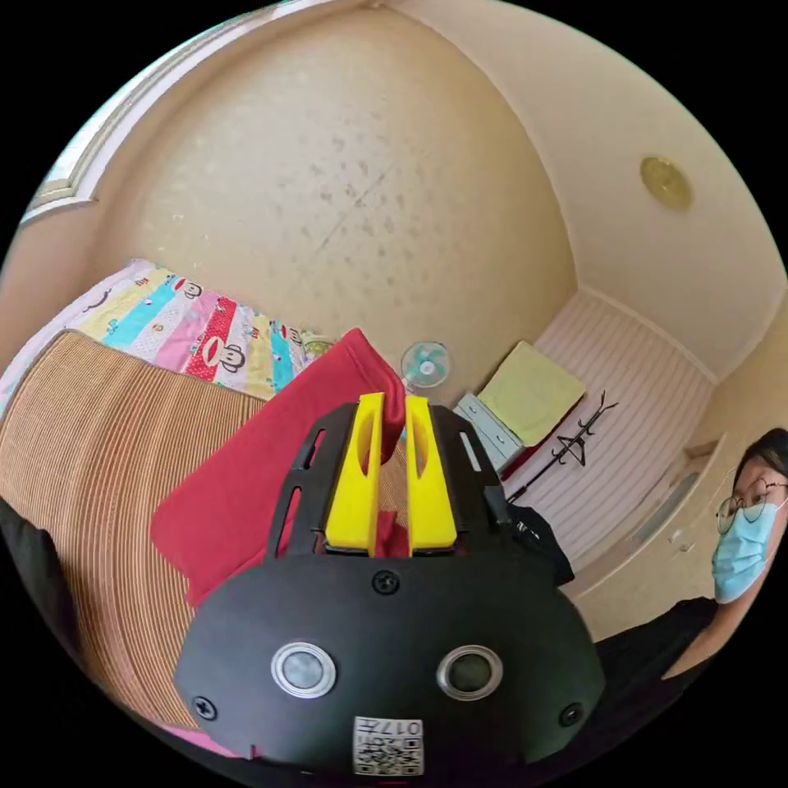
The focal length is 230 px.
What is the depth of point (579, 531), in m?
2.027
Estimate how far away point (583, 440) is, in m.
2.216
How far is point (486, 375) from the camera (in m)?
2.919
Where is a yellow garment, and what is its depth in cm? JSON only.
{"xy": [529, 392], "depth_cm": 254.4}
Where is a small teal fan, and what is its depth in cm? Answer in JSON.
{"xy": [425, 365], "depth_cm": 189.7}
